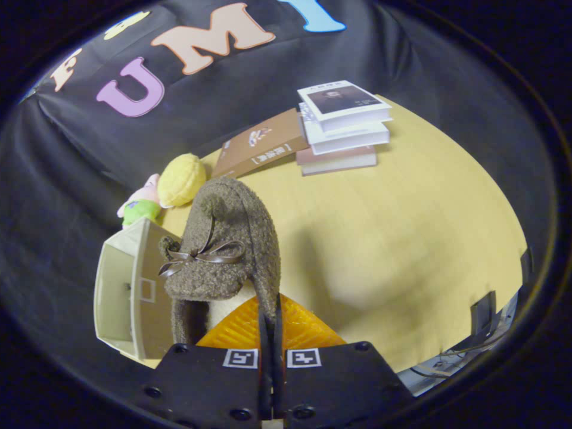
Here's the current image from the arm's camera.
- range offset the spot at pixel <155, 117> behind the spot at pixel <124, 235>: 30 cm.
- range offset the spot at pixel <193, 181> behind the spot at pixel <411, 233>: 20 cm.
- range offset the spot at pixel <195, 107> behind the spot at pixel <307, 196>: 22 cm.
